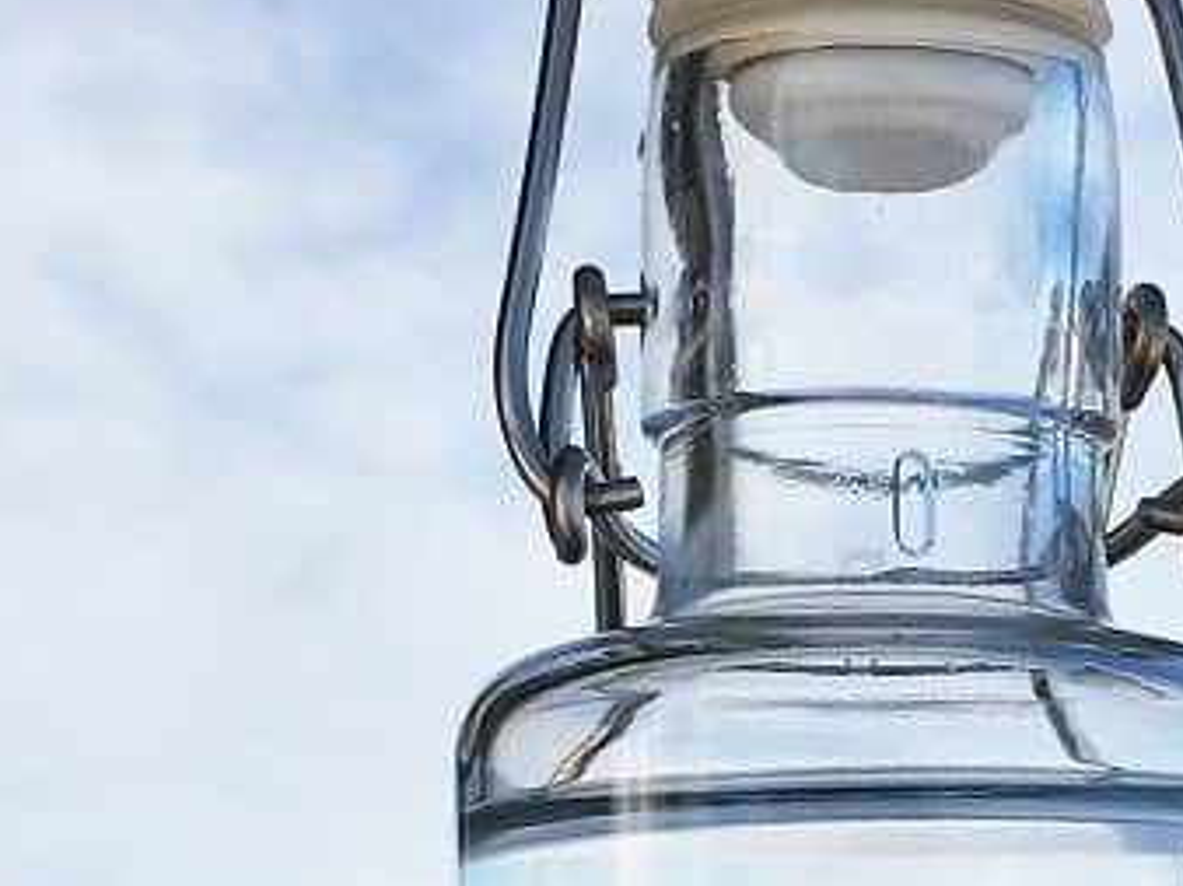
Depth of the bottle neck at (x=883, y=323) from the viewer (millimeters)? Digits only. 471
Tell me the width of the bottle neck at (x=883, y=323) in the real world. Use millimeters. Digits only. 37
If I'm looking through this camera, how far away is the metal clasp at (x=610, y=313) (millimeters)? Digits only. 503
